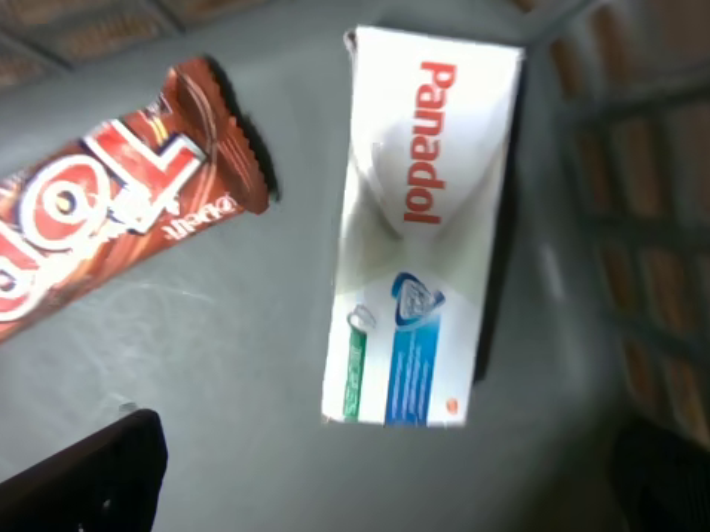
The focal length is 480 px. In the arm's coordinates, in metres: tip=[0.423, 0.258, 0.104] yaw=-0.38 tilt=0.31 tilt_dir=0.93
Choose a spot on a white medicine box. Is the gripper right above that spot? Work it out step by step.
White medicine box: pixel (418, 225)
Where the gripper would land: (364, 345)
Offset right in the picture ≈ 0.015 m
Offset up in the picture ≈ 0.038 m
Picture right, in the arm's axes = (cos(yaw), sin(yaw)) = (cos(-0.38), sin(-0.38)) = (0.929, -0.371)
Picture up, in the arm's axes = (-sin(yaw), cos(yaw)) = (0.371, 0.929)
Move = offset right · picture right + offset up · picture up = 0.015 · (0.929, -0.371) + 0.038 · (0.371, 0.929) = (0.028, 0.030) m
New position = tip + move = (0.423, 0.258) + (0.028, 0.030) = (0.451, 0.288) m
Distance to move = √(0.028² + 0.030²) = 0.041 m
Lined up (within 0.02 m)? 0.041 ≥ 0.02, so no
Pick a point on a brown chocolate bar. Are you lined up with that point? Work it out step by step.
Brown chocolate bar: pixel (69, 225)
Where the gripper would land: (364, 345)
Offset right in the picture ≈ -0.091 m
Offset up in the picture ≈ 0.037 m
Picture right, in the arm's axes = (cos(yaw), sin(yaw)) = (cos(-0.38), sin(-0.38)) = (0.929, -0.371)
Picture up, in the arm's axes = (-sin(yaw), cos(yaw)) = (0.371, 0.929)
Move = offset right · picture right + offset up · picture up = -0.091 · (0.929, -0.371) + 0.037 · (0.371, 0.929) = (-0.071, 0.068) m
New position = tip + move = (0.423, 0.258) + (-0.071, 0.068) = (0.352, 0.326) m
Distance to move = √((-0.071)² + 0.068²) = 0.098 m
Lined up (within 0.02 m)? 0.098 ≥ 0.02, so no
